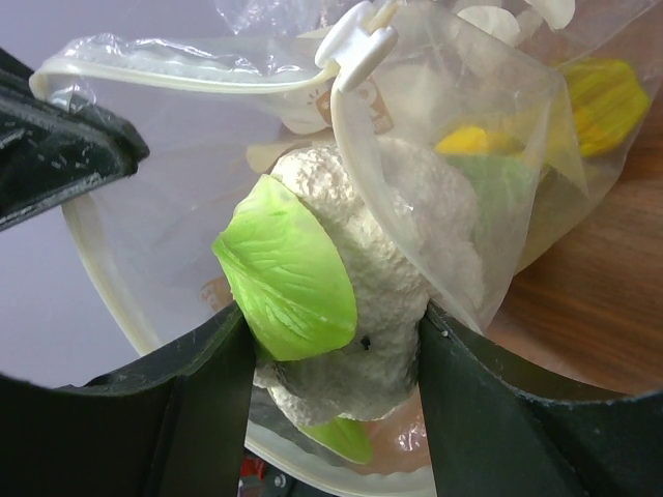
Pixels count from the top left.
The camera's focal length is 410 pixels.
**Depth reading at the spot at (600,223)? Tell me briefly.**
About 10 inches.

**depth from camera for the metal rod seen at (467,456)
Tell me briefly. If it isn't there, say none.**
none

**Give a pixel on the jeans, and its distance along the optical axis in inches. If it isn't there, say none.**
none

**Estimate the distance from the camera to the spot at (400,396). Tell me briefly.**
The depth is 5 inches.

